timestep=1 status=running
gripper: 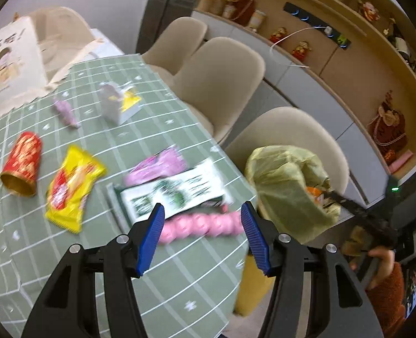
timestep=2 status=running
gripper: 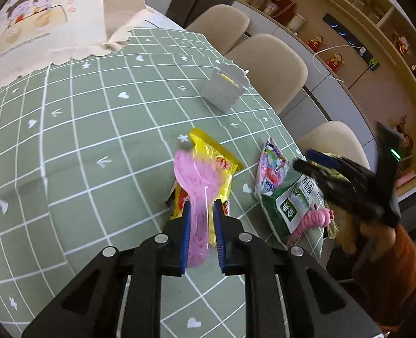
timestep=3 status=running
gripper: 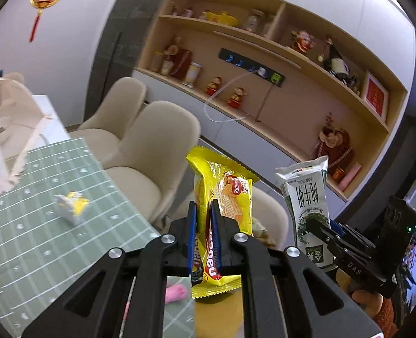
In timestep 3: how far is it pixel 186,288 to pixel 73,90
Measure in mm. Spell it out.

two thousand ninety-nine millimetres

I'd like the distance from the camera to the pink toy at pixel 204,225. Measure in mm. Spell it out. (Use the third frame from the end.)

two hundred sixteen millimetres

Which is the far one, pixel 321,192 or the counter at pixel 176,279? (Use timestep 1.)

pixel 321,192

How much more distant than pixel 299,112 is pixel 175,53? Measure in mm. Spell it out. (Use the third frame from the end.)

five hundred sixty-one millimetres

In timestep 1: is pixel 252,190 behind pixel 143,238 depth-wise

yes

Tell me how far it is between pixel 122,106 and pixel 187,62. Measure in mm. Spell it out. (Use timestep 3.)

five hundred ninety-five millimetres

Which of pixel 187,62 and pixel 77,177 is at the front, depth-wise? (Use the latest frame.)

pixel 77,177

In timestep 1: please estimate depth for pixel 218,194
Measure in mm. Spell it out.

two hundred forty-three millimetres

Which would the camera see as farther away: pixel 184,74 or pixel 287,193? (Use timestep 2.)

pixel 184,74

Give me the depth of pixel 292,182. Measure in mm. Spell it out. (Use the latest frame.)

two hundred seven millimetres

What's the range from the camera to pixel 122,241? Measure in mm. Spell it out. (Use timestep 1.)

seventy millimetres

